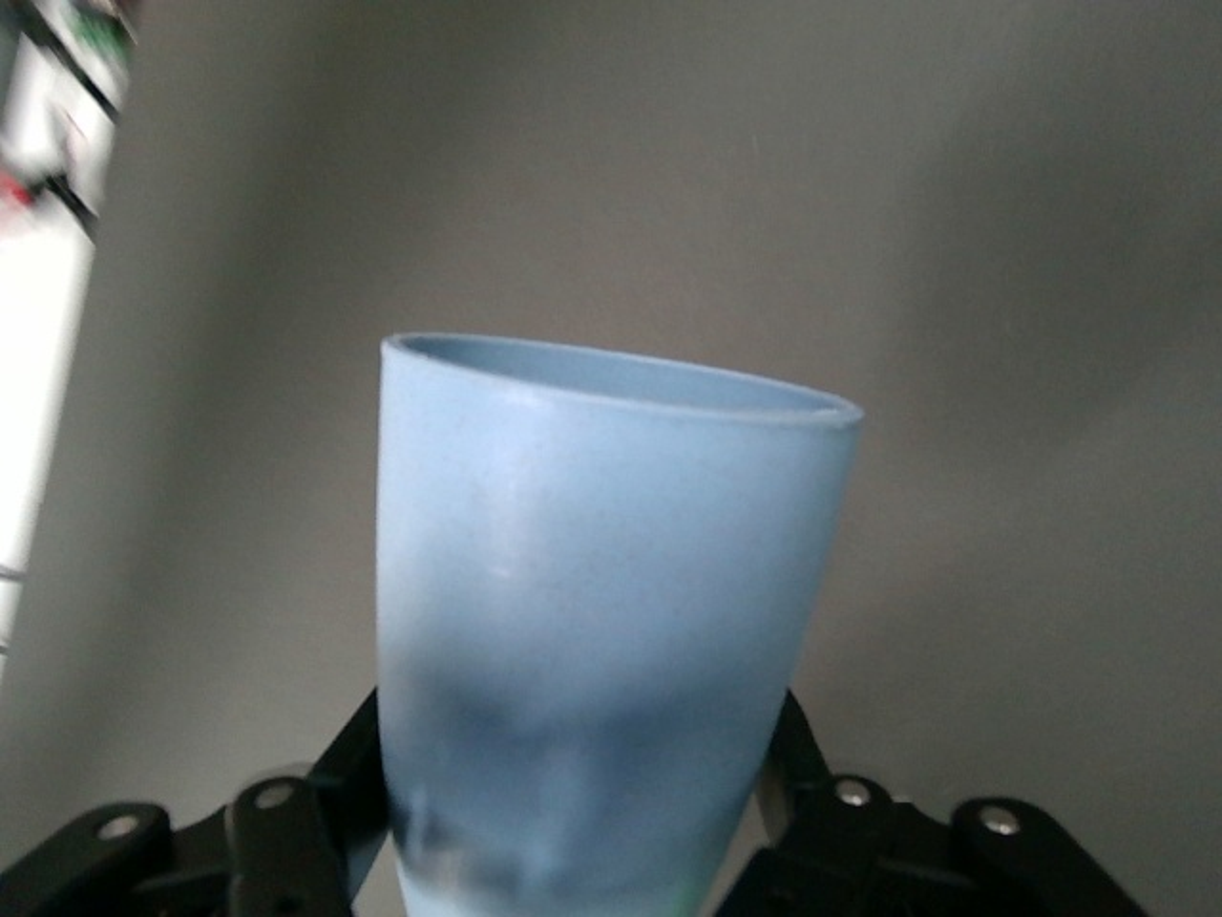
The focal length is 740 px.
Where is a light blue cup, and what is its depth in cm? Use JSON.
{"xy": [608, 524], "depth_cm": 9.1}
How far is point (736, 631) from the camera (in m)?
0.103
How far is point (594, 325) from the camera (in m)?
0.339
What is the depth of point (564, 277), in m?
0.337
